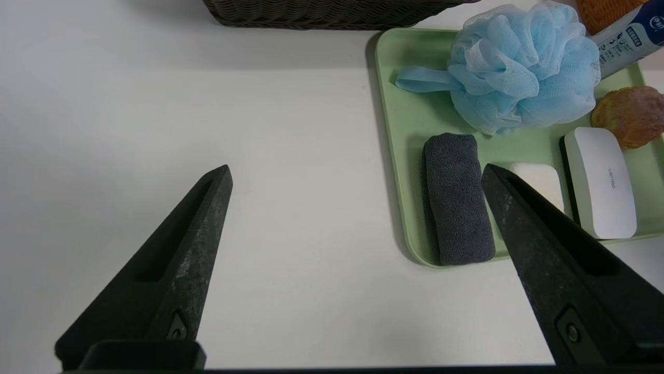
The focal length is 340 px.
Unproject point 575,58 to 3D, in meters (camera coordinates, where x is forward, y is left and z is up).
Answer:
(0.288, -0.214, 0.110)

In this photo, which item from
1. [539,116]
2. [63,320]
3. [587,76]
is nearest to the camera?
[63,320]

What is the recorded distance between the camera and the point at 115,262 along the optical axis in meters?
0.281

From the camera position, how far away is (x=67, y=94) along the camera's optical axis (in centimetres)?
30.2

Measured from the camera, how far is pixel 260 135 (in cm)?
33.1

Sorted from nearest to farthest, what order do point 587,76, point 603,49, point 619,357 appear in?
point 619,357
point 587,76
point 603,49

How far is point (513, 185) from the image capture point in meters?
0.109

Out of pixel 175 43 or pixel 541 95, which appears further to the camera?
pixel 175 43

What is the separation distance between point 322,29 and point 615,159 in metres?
0.367

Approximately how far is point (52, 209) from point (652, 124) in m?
0.620

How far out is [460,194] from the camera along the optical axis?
0.314 metres

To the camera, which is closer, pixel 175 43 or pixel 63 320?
pixel 63 320

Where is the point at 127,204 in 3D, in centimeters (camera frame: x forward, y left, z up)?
(29.2, 17.7, -1.7)

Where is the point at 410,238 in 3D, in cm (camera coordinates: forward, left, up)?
(33.1, -8.0, -5.3)

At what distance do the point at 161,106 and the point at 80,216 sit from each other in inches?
4.70

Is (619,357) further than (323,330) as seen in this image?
No

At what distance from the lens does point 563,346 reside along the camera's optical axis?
0.081m

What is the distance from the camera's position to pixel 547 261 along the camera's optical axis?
0.086 m

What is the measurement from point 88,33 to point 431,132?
0.359 metres

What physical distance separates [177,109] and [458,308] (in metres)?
0.339

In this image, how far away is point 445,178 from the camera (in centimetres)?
31.9

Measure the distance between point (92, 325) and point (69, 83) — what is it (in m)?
0.331

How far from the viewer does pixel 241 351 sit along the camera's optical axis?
0.937ft
